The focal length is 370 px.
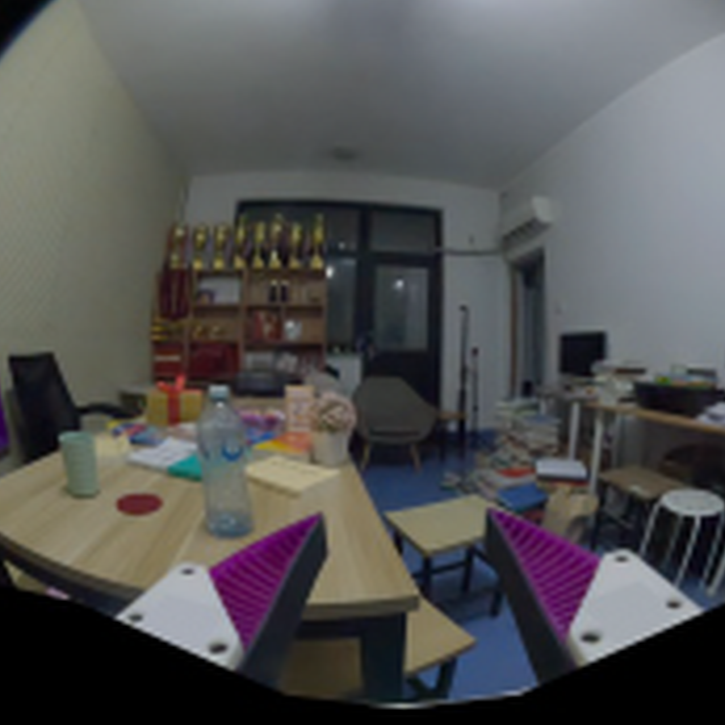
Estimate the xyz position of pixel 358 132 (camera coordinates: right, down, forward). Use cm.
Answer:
(-9.8, -210.8, 287.1)

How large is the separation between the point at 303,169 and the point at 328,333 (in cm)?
186.0

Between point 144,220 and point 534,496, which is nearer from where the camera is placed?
point 534,496

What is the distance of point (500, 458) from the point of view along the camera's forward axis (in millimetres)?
2459

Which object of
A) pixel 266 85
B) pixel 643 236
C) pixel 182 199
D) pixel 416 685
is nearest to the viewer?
pixel 416 685

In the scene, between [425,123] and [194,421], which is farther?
[425,123]

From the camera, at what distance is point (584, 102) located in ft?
6.19

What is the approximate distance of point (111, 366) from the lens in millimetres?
2524

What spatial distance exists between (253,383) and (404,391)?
1453 mm

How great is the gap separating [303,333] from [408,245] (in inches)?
59.79

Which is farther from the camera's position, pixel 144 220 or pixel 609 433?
pixel 144 220

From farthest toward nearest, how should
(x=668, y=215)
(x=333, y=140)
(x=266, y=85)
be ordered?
(x=333, y=140)
(x=266, y=85)
(x=668, y=215)

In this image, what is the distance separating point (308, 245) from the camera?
11.822 ft

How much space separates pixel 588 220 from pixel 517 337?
6.002 ft

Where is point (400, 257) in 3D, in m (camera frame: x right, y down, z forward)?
(0.398, -1.162, 3.926)

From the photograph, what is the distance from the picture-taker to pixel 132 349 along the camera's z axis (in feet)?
9.54

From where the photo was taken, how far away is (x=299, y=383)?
11.105ft

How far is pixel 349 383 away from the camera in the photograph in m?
3.78

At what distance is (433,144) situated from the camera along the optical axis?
10.036 feet

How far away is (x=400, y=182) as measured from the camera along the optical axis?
3.84m

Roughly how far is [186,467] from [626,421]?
2.64 metres

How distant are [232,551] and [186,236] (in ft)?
12.43

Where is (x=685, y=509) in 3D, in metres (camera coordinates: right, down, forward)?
(1.195, 0.552, 0.872)
